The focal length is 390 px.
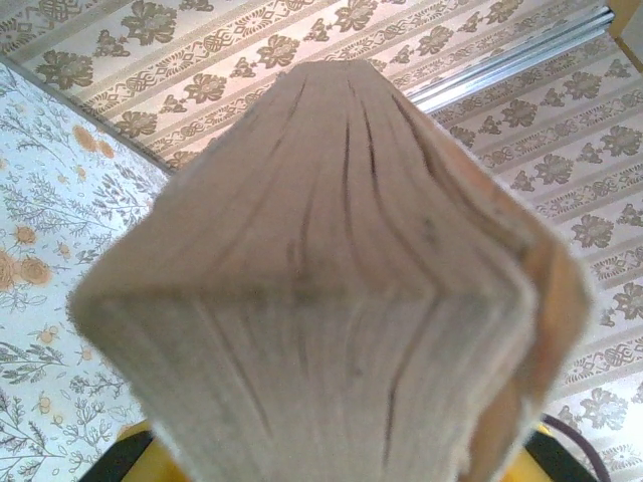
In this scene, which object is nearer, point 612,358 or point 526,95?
point 612,358

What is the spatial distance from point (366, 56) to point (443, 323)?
0.747 m

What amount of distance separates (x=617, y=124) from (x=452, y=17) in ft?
1.272

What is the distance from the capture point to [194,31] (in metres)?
0.550

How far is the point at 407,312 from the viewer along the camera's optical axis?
0.050 metres

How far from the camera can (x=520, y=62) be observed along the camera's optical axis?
2.693 feet

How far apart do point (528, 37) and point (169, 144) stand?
0.762m

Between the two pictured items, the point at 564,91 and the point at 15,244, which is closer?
the point at 15,244

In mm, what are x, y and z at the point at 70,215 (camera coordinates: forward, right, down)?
(462, -303, -31)

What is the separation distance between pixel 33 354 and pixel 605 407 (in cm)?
83.0

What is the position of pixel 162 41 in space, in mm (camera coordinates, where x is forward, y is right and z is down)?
(545, -229, -281)

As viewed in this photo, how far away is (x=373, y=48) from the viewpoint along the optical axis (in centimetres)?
69.7

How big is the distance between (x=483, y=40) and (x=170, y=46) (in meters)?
0.592

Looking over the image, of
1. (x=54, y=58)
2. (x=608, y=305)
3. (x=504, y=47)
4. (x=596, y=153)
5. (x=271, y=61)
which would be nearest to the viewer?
(x=54, y=58)

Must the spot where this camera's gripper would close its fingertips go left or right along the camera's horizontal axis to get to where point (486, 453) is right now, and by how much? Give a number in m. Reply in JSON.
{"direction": "right", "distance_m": 0.021}

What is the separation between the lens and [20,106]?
0.454m

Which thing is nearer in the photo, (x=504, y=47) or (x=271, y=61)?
(x=271, y=61)

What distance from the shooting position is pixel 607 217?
72.3cm

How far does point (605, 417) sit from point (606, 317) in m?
0.169

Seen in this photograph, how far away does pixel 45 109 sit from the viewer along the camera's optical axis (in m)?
0.493

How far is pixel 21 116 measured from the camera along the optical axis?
0.449 meters

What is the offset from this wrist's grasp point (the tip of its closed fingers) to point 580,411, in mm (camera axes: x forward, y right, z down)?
(579, 442, 260)

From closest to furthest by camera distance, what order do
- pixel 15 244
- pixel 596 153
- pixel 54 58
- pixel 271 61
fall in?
pixel 15 244 < pixel 54 58 < pixel 271 61 < pixel 596 153

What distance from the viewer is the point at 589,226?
72.8 cm

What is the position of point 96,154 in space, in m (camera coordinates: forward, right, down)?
(0.559, -0.328, -0.126)

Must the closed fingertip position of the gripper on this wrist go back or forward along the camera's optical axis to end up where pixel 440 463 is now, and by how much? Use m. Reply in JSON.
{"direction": "back", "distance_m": 0.036}

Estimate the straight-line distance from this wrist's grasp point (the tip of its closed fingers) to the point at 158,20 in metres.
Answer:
0.582
